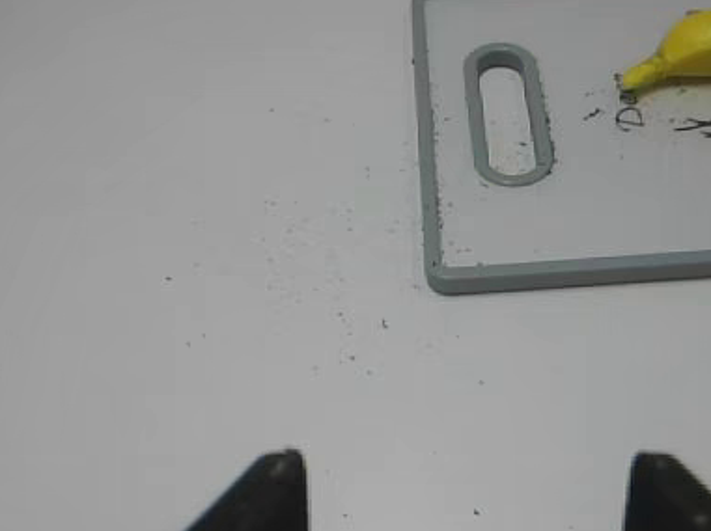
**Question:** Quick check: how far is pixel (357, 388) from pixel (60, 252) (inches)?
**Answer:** 6.8

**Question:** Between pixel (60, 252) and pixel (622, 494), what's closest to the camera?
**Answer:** pixel (622, 494)

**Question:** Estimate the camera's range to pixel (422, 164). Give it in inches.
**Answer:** 18.5

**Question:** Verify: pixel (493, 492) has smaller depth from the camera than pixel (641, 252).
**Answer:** Yes.

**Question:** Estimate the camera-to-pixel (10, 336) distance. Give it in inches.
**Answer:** 17.3

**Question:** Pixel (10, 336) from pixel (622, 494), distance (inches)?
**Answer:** 11.1

